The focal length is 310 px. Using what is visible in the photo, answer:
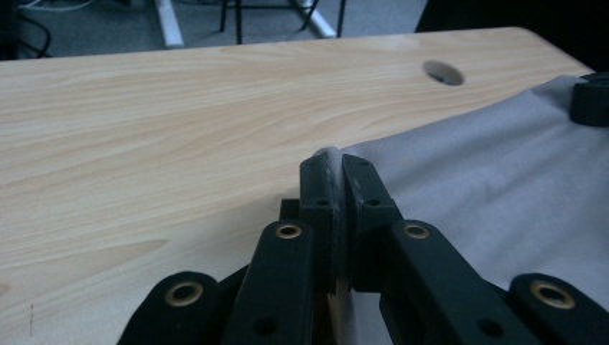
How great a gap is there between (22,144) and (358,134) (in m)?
0.239

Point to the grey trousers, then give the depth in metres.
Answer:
(501, 178), 0.217 metres

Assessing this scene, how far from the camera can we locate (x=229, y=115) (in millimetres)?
252

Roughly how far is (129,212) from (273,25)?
5.351 feet

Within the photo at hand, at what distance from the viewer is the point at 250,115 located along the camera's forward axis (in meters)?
0.257

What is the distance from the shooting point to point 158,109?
0.798ft

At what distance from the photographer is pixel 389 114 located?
0.947ft

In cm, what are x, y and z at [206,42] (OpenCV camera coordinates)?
(-44.5, -58.9, 140.3)

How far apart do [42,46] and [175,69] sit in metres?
1.384

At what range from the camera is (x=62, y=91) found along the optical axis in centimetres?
24.0

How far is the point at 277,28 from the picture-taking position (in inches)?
62.90

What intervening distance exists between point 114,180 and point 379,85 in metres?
0.248

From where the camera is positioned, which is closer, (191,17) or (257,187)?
(257,187)

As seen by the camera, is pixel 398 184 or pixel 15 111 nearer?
pixel 398 184

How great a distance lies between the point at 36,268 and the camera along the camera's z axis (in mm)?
158

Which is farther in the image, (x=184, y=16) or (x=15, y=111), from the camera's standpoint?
(x=184, y=16)

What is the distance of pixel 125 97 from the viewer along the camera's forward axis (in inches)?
9.71

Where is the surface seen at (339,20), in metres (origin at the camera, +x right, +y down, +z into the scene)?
(0.145, -0.631, 1.289)
